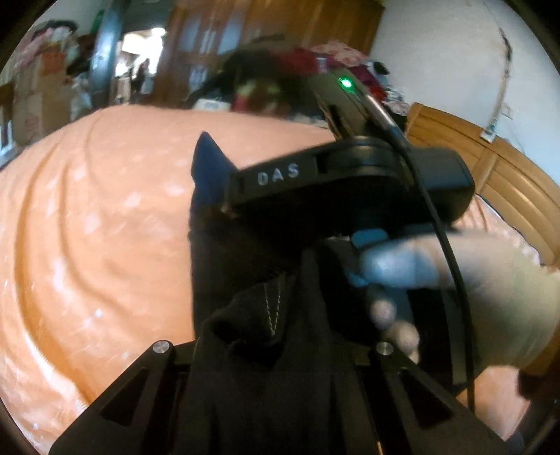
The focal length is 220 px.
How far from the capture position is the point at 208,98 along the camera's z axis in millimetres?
1324

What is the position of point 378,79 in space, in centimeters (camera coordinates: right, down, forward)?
(87.9, -135.8, 140.0)

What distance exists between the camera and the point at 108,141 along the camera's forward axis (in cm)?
39.4

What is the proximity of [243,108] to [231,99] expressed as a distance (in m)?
0.122

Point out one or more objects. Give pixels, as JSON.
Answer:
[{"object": "wooden headboard", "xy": [490, 168]}, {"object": "black garment", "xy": [265, 350]}, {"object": "peach bedsheet", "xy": [87, 228]}, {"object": "wardrobe", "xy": [244, 31]}]

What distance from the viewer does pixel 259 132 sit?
0.738 meters

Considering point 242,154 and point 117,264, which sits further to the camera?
point 242,154

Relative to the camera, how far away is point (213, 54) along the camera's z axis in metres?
1.313

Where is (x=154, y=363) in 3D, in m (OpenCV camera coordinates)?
(-0.047, 0.049, 0.062)

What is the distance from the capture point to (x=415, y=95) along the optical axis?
119.4cm

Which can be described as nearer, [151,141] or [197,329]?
[197,329]

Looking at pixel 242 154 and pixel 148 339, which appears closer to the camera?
pixel 148 339

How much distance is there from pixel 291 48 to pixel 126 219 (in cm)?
168.5

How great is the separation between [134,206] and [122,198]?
0.034 meters

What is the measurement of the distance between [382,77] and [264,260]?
215.4cm

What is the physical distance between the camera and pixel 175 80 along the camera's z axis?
140.5 centimetres

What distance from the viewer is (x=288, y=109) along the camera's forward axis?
4.640ft

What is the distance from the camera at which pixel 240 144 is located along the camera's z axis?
0.570 meters
